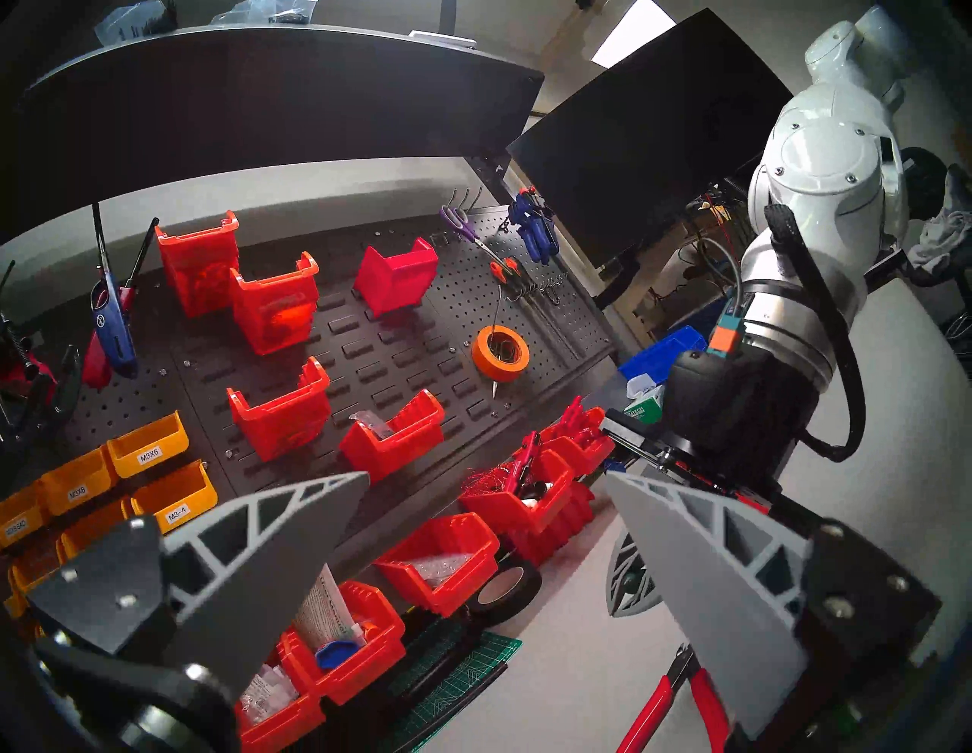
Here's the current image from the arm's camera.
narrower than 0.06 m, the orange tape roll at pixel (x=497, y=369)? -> no
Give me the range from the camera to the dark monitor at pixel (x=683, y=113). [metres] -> Roughly 0.692 m from the viewpoint.
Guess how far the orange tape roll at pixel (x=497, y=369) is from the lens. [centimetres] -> Its depth is about 70.8 cm.
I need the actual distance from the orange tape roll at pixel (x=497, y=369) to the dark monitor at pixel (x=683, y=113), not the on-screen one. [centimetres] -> About 68.2 cm.
